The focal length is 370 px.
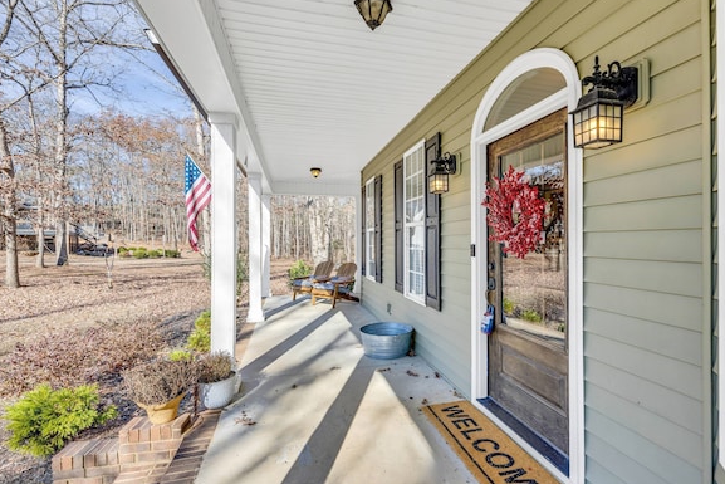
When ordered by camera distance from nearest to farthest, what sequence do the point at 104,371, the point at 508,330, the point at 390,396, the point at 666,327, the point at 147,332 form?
the point at 666,327 → the point at 508,330 → the point at 390,396 → the point at 104,371 → the point at 147,332

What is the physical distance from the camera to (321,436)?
2565 millimetres

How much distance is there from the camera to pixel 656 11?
1.51 m

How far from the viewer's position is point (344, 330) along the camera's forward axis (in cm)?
566

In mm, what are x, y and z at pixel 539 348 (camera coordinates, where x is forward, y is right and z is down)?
(2322, 1139, 685)

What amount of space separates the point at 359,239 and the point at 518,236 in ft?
18.8

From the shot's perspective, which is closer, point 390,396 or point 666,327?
point 666,327

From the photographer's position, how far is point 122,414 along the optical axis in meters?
3.13

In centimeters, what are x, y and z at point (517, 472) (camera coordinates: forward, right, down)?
(213, 91, 135)

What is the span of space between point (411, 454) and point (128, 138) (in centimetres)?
1159

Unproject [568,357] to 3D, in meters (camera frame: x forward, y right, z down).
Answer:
(1.99, 1.14, 0.64)

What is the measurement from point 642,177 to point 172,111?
13.8 m

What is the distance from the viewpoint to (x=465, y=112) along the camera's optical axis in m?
3.19

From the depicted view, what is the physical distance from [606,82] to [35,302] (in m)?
9.07

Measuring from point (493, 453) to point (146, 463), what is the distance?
2.16m

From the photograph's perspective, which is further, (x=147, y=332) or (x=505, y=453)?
(x=147, y=332)

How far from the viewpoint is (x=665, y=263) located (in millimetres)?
1462

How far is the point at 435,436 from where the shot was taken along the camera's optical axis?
2545 mm

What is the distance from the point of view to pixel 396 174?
5.23 metres

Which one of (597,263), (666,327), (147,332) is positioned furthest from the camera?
(147,332)

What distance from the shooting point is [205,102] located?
128 inches

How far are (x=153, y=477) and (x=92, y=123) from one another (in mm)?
9273
